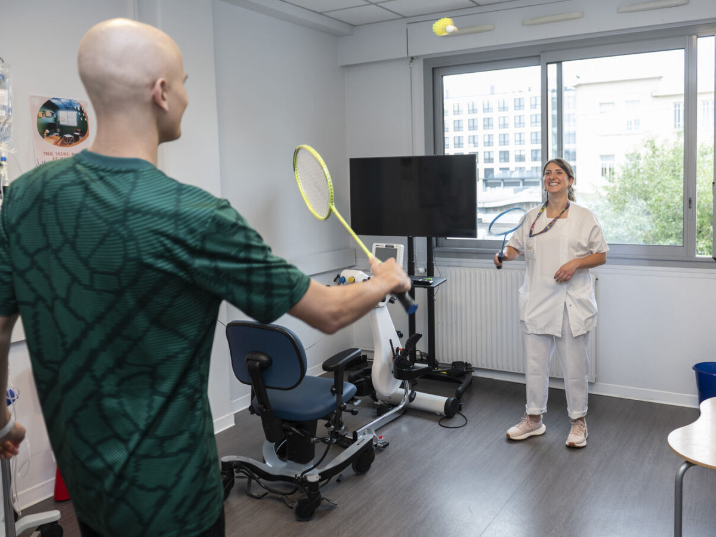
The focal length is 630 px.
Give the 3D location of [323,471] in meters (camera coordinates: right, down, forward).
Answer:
(-0.16, 0.94, 2.92)

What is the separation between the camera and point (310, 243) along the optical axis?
15.8 feet

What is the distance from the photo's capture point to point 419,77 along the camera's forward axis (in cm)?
481

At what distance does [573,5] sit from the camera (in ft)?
13.4

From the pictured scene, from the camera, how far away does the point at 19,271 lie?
1.09m

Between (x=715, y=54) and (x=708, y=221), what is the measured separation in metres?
1.00

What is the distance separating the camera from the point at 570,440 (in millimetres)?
3418

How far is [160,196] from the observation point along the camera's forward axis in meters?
1.00

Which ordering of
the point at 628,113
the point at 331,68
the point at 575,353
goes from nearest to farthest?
the point at 575,353
the point at 628,113
the point at 331,68

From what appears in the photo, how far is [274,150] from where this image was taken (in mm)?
4428

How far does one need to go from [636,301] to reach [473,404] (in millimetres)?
1256

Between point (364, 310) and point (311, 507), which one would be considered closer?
point (364, 310)

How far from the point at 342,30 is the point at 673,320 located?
3146 millimetres

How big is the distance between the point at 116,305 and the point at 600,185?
12.8 feet

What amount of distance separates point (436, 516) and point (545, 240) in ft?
5.23

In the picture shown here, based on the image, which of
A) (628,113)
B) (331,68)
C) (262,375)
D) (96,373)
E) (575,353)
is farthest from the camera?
(331,68)

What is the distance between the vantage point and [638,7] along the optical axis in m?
3.83

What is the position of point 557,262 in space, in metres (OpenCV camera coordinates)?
(1.10, -0.03, 3.45)

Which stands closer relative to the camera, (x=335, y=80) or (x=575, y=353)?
(x=575, y=353)

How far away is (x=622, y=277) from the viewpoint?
162 inches

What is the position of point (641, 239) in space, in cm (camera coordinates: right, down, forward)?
(187, -19, 413)

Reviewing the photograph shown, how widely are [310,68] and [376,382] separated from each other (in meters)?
2.48

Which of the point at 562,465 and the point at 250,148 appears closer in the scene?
the point at 562,465
